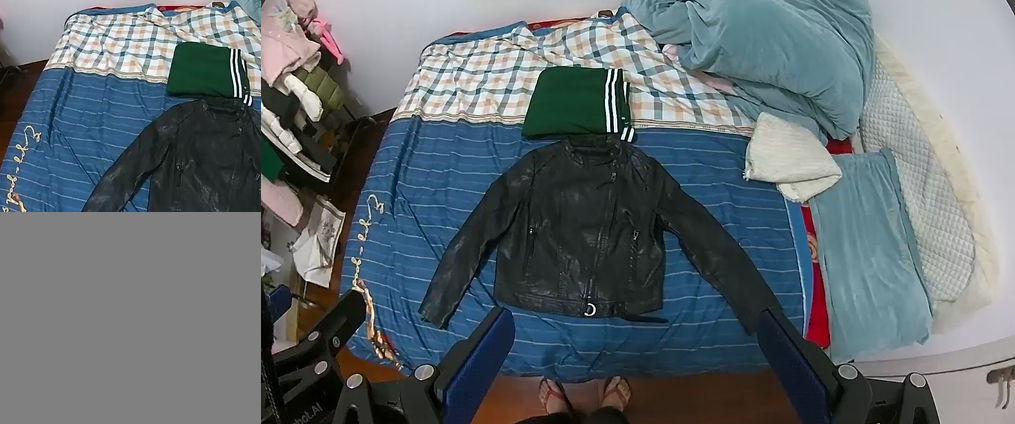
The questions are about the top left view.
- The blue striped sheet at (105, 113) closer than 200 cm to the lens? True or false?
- True.
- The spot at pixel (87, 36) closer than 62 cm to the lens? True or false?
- False.
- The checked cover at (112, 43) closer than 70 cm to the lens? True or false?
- False.
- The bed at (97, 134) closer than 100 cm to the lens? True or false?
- True.
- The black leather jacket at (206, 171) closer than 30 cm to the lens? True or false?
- False.
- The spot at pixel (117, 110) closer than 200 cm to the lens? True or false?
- True.
